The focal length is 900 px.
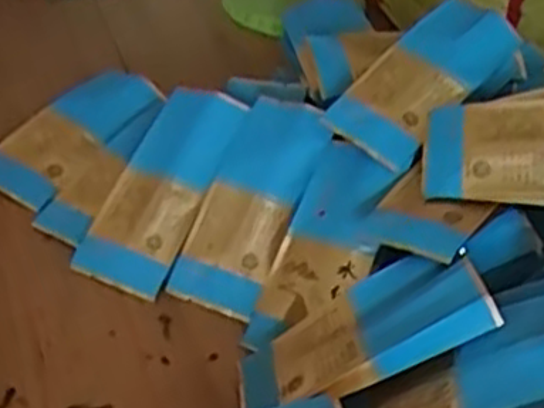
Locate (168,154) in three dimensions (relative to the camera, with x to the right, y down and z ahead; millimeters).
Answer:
(-60, -29, 530)

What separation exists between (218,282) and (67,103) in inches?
7.28

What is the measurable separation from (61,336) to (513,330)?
229mm

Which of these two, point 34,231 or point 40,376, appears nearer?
point 40,376

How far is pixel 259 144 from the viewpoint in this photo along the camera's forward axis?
52.6 centimetres

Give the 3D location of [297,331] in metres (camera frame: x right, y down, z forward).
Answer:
(0.013, 0.065, 0.453)

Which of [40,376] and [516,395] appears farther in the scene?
[40,376]

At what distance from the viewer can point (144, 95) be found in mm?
616

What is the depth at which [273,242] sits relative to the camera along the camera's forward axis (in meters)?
0.498

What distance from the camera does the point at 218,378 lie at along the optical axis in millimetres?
457

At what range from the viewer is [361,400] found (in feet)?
1.346

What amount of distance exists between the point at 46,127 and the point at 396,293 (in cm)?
27.4

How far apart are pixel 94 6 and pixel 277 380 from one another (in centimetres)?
48.8

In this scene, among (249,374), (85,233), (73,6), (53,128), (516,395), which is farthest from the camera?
(73,6)

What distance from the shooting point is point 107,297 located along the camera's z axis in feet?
1.617

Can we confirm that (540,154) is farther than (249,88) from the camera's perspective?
No

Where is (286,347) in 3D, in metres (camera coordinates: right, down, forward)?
(0.007, 0.072, 0.448)

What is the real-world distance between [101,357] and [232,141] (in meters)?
0.148

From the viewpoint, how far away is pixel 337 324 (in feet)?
1.444

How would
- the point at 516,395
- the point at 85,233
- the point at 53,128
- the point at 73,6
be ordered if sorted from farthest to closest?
1. the point at 73,6
2. the point at 53,128
3. the point at 85,233
4. the point at 516,395

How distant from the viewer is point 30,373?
17.63 inches

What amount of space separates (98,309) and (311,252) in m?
0.118

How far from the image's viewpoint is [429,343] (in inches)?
15.85
